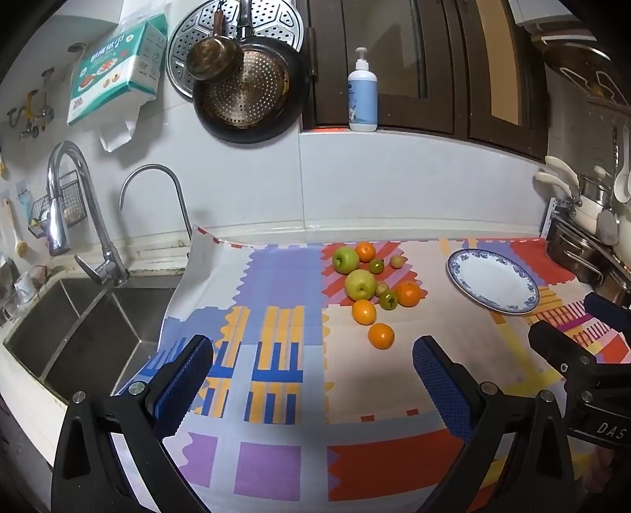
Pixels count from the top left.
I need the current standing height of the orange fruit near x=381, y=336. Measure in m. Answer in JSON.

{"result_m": 0.026}

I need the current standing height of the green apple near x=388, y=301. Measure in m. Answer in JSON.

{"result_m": 0.024}

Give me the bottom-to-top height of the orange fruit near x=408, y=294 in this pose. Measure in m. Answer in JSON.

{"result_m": 0.030}

